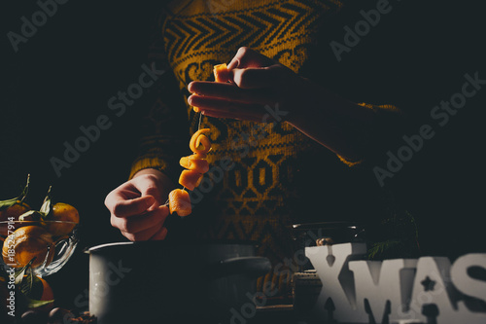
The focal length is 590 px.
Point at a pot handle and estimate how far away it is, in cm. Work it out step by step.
Pixel: (239, 268)
Endpoints: (204, 271), (270, 264)
Size in the image = sqrt((270 - 204)^2 + (271 - 264)^2) = 66 px
Real size ≈ 9.0 cm
Distance = focal length * real size / size in the image = 590 * 9.0 / 66 = 80.5 cm
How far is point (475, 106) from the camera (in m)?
1.306
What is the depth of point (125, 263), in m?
0.803
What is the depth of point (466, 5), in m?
1.269
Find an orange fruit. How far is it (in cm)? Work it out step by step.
Pixel: (64, 217)
Endpoints: (52, 235), (71, 205)
Size in the image = sqrt((71 - 52)^2 + (235 - 205)^2) = 36 px
Real size ≈ 6.5 cm
Distance = focal length * real size / size in the image = 590 * 6.5 / 36 = 106.5 cm
